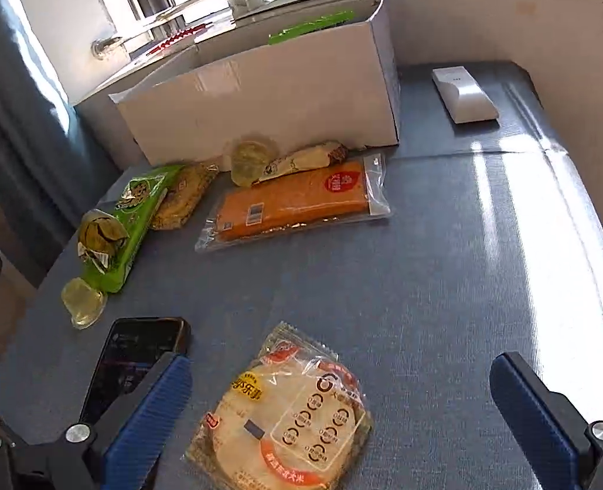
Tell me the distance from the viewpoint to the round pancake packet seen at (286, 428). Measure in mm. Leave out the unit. 140
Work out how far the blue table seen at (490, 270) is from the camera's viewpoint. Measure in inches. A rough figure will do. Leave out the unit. 8
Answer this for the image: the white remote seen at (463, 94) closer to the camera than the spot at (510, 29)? yes
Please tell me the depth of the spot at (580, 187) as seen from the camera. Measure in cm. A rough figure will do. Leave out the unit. 21
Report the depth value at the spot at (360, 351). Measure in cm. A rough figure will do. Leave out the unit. 19
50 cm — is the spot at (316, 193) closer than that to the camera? yes
